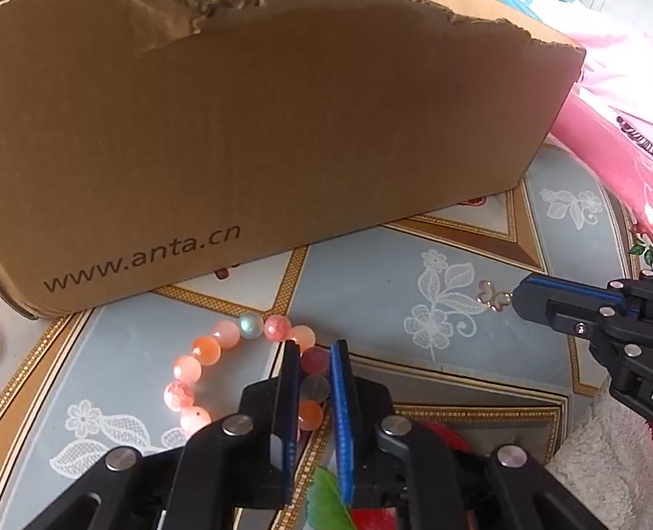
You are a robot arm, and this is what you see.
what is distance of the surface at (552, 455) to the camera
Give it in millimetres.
About 122 millimetres.

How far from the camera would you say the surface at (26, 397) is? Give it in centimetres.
About 9.5 centimetres.

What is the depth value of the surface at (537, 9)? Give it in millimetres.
About 470 millimetres.

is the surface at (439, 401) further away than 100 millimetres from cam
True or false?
True.

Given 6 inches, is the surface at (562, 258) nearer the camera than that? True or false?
False.

